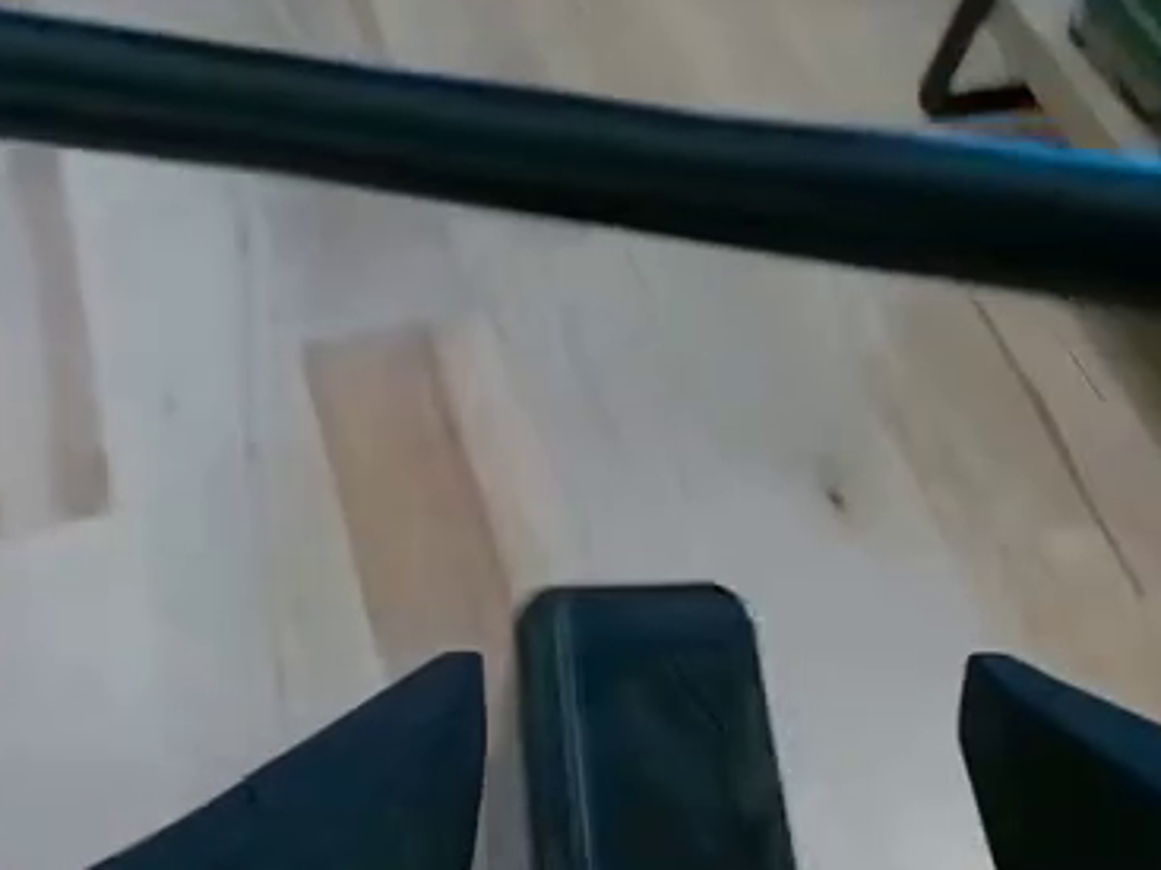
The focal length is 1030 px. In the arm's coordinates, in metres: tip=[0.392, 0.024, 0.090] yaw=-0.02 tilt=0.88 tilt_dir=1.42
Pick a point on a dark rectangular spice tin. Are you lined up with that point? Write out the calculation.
Dark rectangular spice tin: at (662, 817)
Where the gripper would land if lowered vertically: (693, 745)
Gap right in the picture ≈ -0.005 m
Gap up in the picture ≈ -0.008 m
Picture right, in the arm's axes = (cos(yaw), sin(yaw)) = (cos(-0.02), sin(-0.02)) = (1.000, -0.020)
Picture up, in the arm's axes = (-sin(yaw), cos(yaw)) = (0.020, 1.000)
Move = gap right · picture right + gap up · picture up = -0.005 · (1.000, -0.020) + (-0.008) · (0.020, 1.000) = (-0.005, -0.008) m
Goal = tip + move = (0.392, 0.024) + (-0.005, -0.008) = (0.387, 0.016) m
Length of the move = √((-0.005)² + (-0.008)²) = 0.009 m
Lined up (within 0.02 m)? 0.009 < 0.02, so yes
